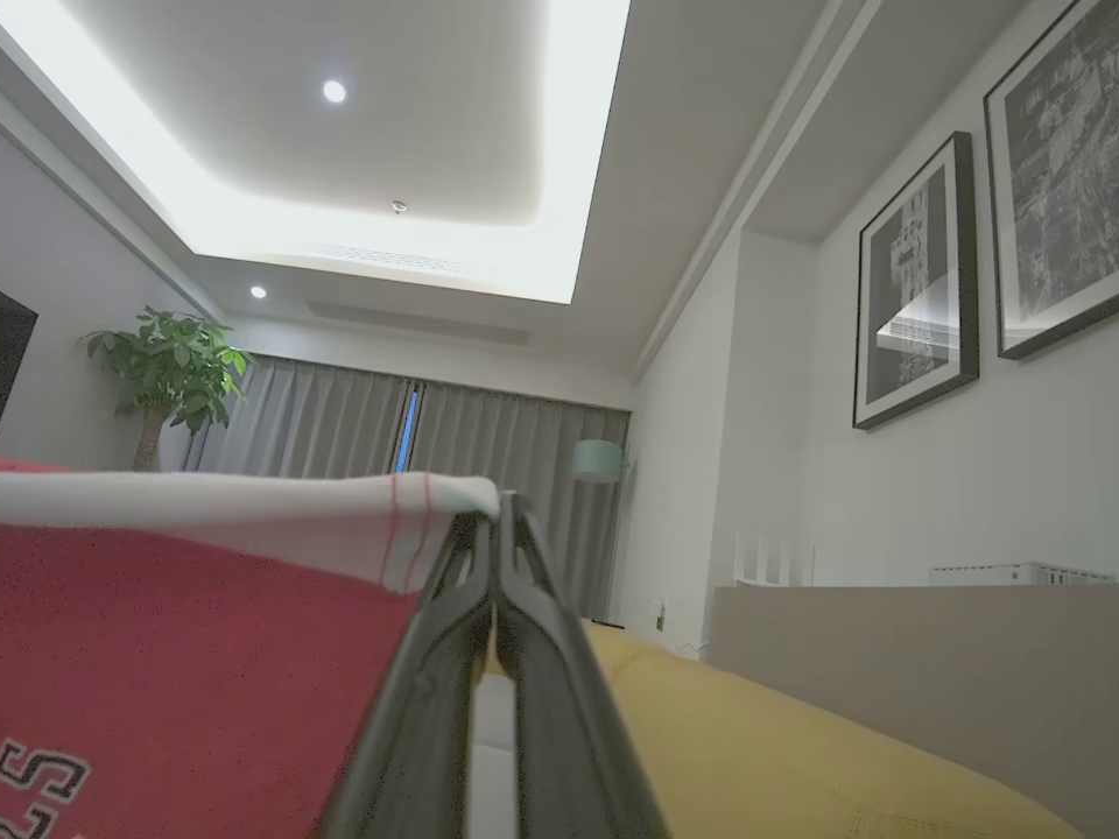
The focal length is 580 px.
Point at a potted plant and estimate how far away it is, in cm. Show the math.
Location: (169, 359)
Edges: (144, 312), (200, 428)
Apparent size = sqrt((200 - 144)**2 + (428 - 312)**2) = 129 px
Physical size ~ 74.7 cm
Distance = focal length * physical size / apparent size = 580 * 74.7 / 129 = 335.9 cm
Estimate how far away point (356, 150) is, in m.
2.379
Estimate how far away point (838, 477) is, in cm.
164.3
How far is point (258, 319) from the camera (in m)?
4.062
